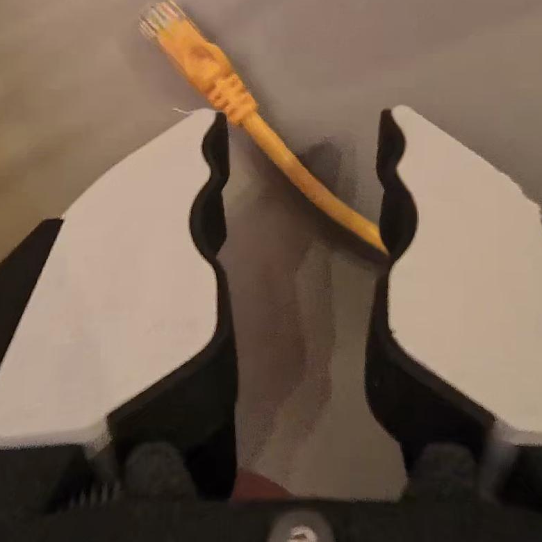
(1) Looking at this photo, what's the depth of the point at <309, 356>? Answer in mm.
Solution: 178 mm
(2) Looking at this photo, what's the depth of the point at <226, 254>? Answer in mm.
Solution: 171 mm
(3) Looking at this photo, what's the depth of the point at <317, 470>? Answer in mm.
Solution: 189 mm
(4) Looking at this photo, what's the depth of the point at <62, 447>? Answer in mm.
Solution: 67 mm
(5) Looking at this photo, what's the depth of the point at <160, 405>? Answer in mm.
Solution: 71 mm
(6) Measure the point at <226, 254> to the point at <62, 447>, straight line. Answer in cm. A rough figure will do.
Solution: 11 cm
